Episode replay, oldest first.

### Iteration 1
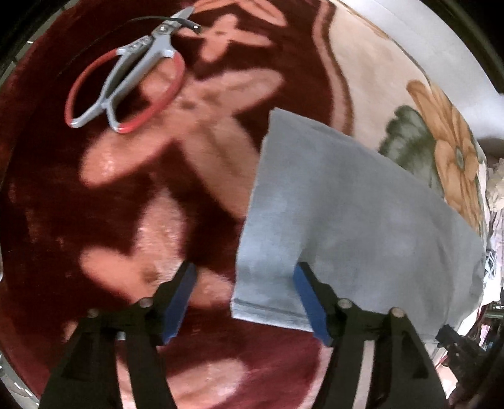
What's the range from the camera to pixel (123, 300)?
Roughly 0.097m.


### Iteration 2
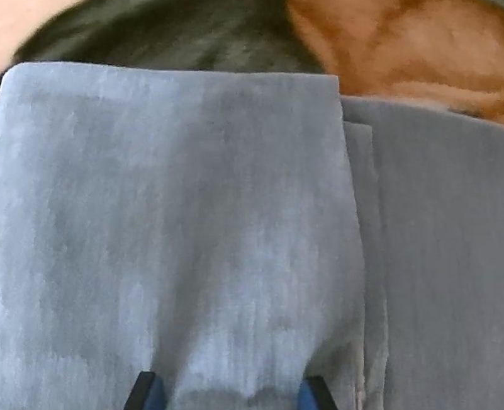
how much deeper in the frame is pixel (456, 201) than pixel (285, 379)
Roughly 0.040m.

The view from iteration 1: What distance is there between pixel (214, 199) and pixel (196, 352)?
Roughly 0.102m.

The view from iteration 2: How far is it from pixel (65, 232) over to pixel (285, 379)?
Roughly 0.086m.

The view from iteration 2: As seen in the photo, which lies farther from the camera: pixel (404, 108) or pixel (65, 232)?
Pixel (404, 108).

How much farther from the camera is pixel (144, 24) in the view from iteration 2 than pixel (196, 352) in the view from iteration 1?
0.090m.

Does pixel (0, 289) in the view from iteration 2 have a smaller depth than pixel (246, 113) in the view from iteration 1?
Yes.

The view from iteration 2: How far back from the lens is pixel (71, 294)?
Roughly 0.110m.

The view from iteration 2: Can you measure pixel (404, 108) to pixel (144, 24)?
Roughly 0.139m.

